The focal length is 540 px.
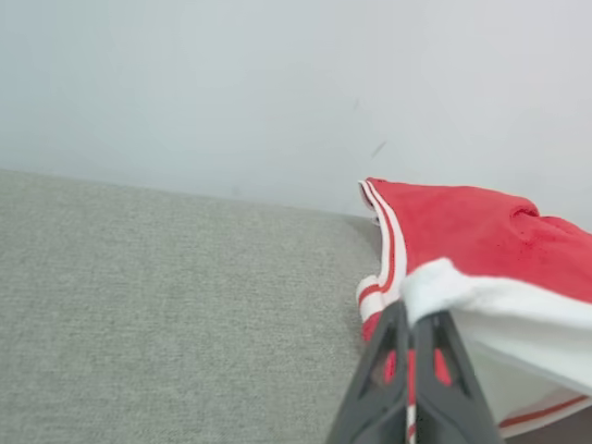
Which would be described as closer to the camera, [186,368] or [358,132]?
[186,368]

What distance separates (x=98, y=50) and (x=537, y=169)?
41.0cm

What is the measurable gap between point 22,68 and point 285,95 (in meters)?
0.188

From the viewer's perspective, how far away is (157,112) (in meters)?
0.458

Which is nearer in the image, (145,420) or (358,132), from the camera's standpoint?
(145,420)

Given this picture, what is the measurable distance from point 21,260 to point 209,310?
76mm

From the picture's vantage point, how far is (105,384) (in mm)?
181

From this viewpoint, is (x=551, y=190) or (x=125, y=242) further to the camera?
(x=551, y=190)

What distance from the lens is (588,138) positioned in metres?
0.525

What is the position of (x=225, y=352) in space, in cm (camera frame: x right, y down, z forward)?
(-2.5, 4.8, 20.2)

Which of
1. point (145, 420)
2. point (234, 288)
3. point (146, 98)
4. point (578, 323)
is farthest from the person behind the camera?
point (146, 98)

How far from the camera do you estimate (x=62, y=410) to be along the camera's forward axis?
0.170 metres

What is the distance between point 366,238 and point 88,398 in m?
0.182

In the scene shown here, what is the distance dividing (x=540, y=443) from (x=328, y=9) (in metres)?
0.360

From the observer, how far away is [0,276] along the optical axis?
221 mm

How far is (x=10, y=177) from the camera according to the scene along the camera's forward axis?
0.314 metres

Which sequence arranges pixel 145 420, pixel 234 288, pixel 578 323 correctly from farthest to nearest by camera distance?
pixel 234 288
pixel 145 420
pixel 578 323

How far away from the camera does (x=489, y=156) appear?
0.520 meters

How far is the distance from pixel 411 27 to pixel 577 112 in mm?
200

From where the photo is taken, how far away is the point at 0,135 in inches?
17.83

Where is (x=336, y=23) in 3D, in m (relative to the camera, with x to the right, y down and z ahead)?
(0.033, -0.158, 0.441)

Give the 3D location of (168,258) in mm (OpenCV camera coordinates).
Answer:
(-56, 17, 253)

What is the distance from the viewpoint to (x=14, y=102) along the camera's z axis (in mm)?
442
